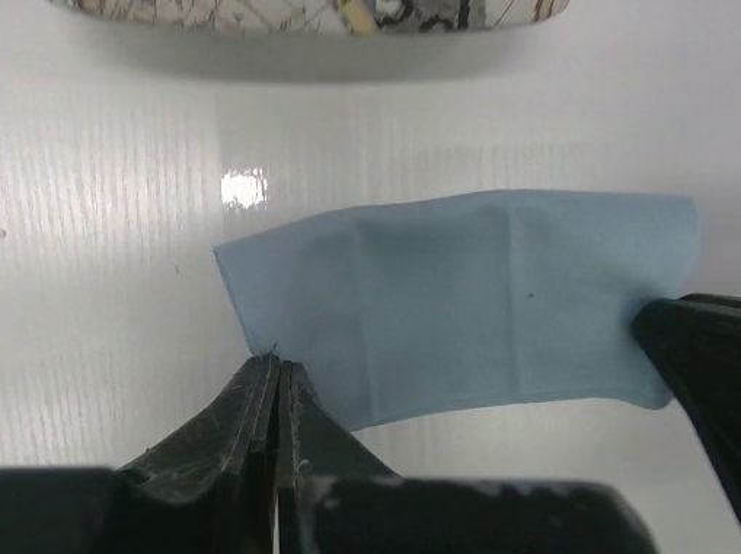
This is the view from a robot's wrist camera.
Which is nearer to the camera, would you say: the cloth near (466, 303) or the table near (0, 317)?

the cloth

